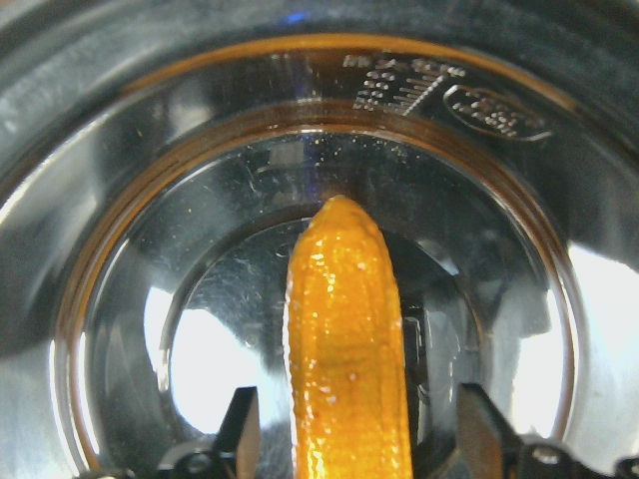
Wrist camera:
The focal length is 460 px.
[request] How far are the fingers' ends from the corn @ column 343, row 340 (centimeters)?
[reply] 3.2
